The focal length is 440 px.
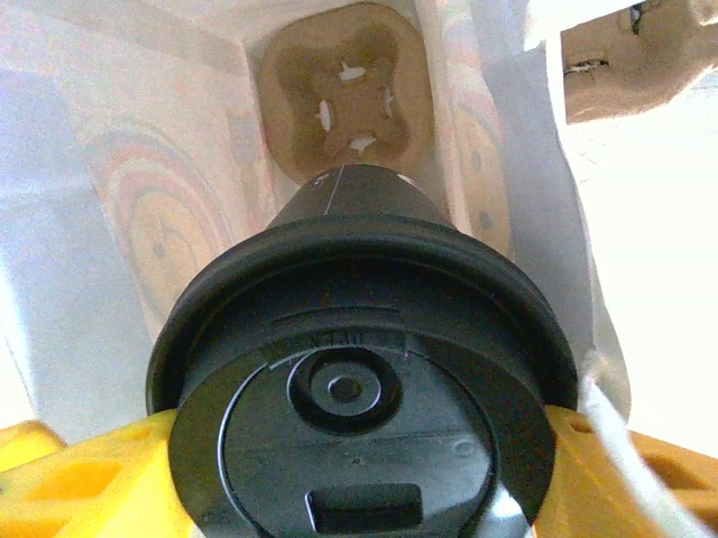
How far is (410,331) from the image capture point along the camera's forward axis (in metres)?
0.065

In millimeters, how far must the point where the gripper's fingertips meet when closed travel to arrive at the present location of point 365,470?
15

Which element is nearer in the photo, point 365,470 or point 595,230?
point 365,470

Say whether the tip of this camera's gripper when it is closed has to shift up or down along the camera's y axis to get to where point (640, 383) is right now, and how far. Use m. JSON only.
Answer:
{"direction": "down", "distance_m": 0.047}

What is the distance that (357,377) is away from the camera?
7.1cm

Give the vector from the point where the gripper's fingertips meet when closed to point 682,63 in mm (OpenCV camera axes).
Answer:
(150, -131, 109)

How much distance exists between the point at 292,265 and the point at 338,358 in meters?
0.017

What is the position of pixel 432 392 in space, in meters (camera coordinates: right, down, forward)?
(0.013, 0.020, 0.071)

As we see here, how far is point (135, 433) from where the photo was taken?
8.0 cm

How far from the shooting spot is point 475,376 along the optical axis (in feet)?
0.227

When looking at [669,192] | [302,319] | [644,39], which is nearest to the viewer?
[302,319]

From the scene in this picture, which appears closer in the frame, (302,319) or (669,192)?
(302,319)

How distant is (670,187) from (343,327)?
0.963 ft

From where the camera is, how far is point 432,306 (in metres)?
0.071

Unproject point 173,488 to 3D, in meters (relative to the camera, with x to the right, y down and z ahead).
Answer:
(-0.033, 0.040, 0.080)

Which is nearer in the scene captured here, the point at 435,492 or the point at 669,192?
the point at 435,492

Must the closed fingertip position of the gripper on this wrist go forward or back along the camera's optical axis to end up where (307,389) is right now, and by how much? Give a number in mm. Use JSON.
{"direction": "back", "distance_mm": 19}

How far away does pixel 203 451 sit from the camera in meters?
0.076

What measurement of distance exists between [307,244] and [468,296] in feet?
0.096

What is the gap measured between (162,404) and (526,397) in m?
0.069

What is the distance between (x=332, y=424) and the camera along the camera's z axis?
76mm

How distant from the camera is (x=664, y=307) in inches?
11.61

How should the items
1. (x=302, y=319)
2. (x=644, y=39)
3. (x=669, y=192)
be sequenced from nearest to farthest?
(x=302, y=319) < (x=644, y=39) < (x=669, y=192)

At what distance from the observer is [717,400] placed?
0.301 meters

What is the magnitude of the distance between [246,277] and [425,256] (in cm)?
3.1

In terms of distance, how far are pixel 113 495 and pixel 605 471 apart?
2.82 inches

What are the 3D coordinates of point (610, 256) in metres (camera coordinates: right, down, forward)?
(0.175, -0.010, 0.298)
